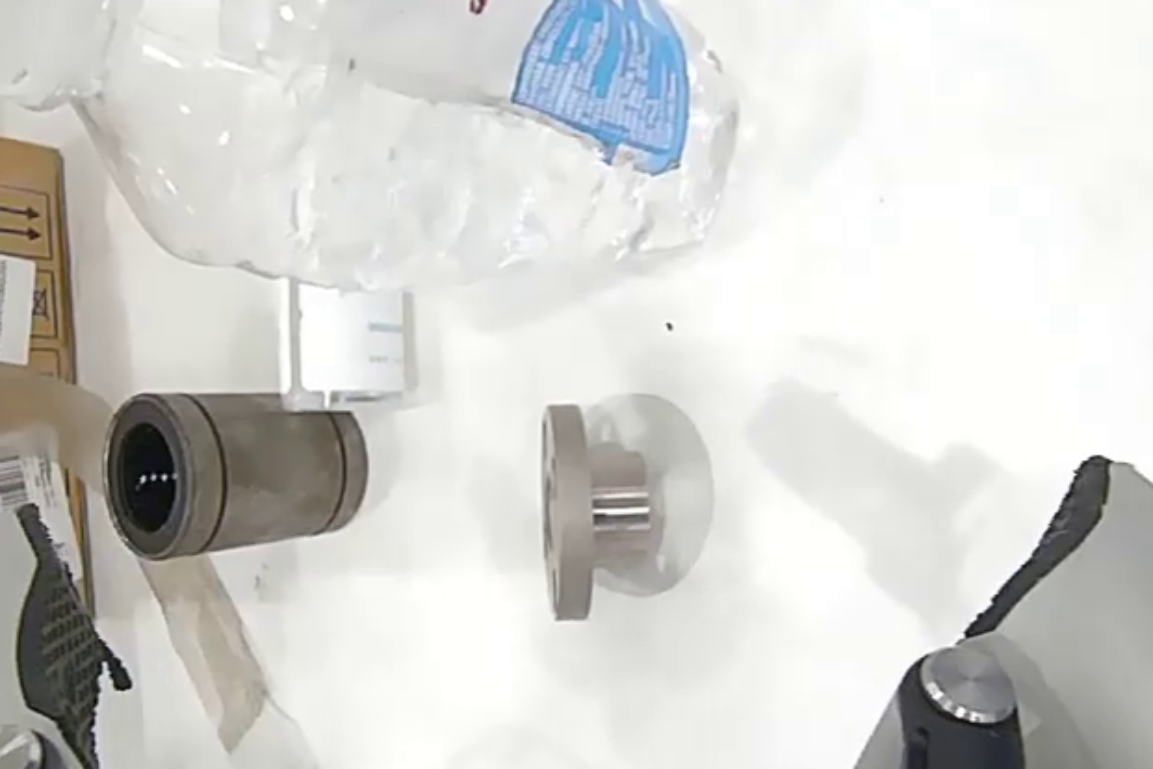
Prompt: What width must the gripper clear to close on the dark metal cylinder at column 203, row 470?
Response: 4.6 centimeters.

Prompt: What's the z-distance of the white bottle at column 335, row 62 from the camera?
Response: 13.8 centimeters.

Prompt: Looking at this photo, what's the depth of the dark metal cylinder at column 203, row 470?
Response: 26.3 centimeters.

